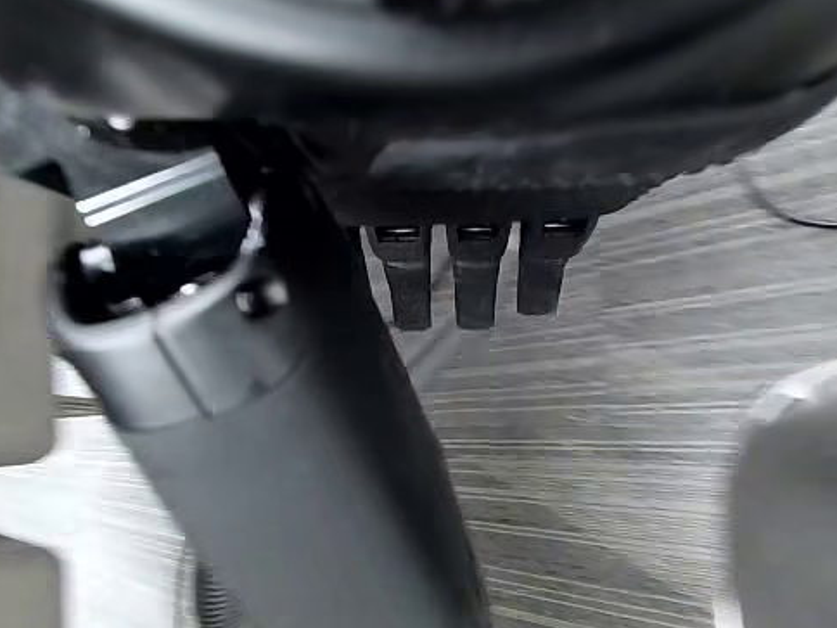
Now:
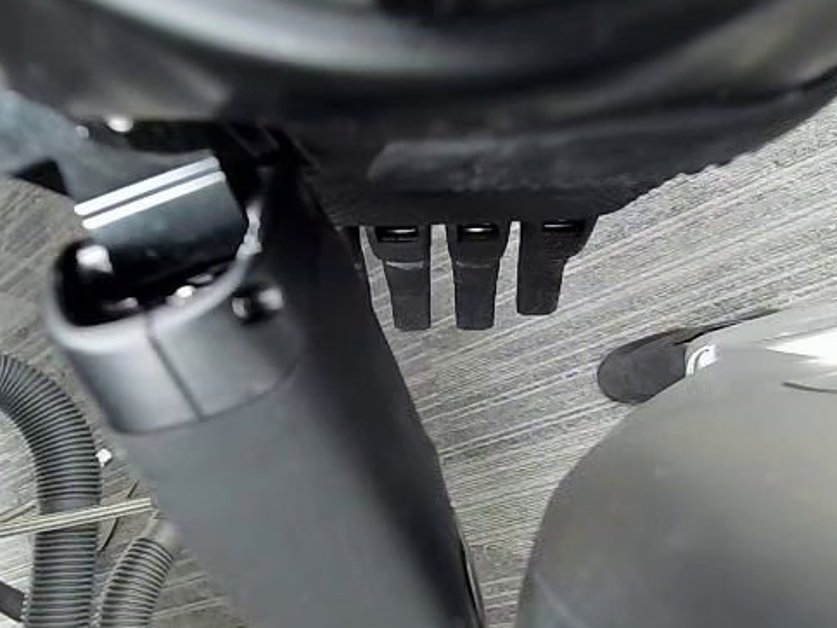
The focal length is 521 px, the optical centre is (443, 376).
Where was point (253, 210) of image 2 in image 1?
on the gripper
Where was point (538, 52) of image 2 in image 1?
on the gripper
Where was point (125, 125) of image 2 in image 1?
on the gripper
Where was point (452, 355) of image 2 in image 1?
[634, 351]
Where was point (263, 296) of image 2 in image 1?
on the gripper
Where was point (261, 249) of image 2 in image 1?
on the gripper
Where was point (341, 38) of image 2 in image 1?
on the gripper
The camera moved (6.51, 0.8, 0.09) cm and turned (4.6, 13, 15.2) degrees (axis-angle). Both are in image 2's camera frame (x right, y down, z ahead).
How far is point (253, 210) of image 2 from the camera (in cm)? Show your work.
Same point in image 1: it moves with the camera, so can't triangulate
Depth by eye ≈ 5.3 cm
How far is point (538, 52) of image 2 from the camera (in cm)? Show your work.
Same point in image 1: it moves with the camera, so can't triangulate
Depth by eye ≈ 4.3 cm
